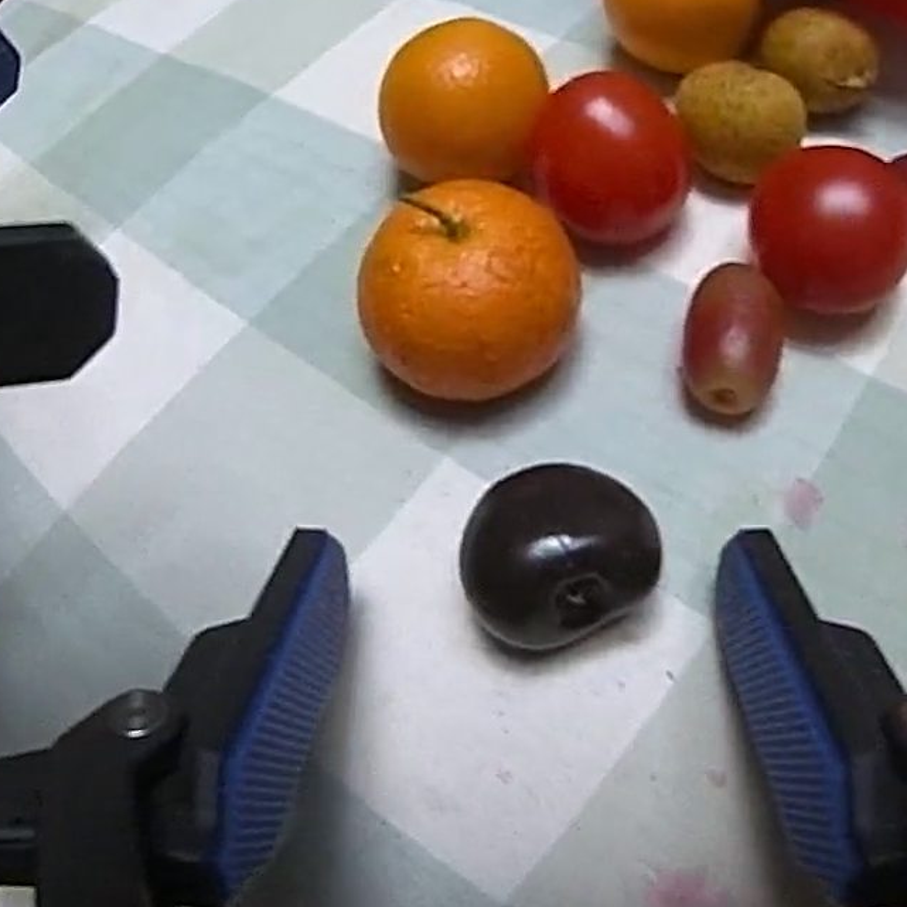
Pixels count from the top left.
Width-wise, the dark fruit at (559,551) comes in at 2.7 centimetres.
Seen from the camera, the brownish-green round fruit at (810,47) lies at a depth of 17.3 centimetres.
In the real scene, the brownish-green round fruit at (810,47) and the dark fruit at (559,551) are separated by 12.3 centimetres, point to point.
